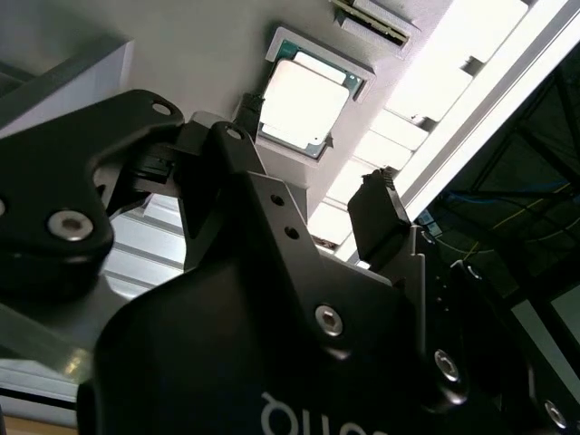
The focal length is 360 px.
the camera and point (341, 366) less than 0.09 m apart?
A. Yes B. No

A.

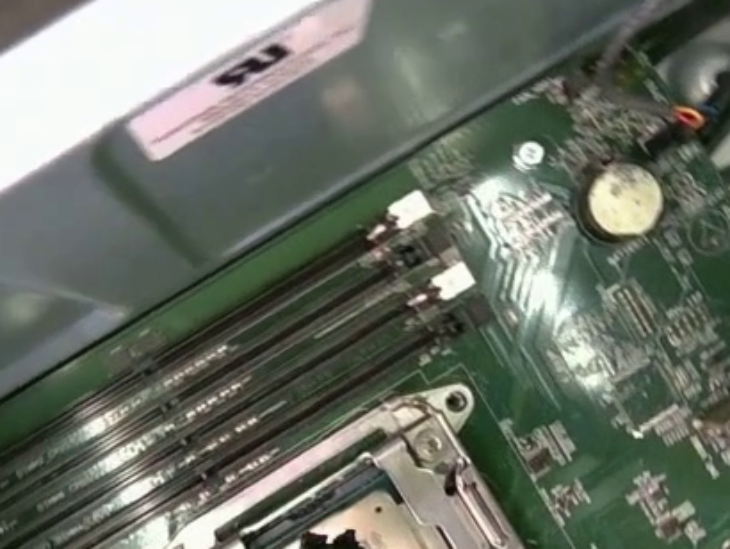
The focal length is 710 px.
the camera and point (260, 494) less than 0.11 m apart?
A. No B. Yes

A.

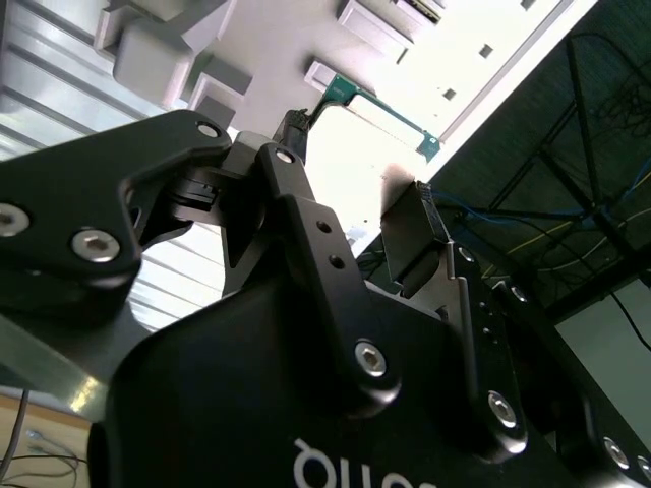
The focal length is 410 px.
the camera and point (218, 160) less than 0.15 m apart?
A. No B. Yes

B.

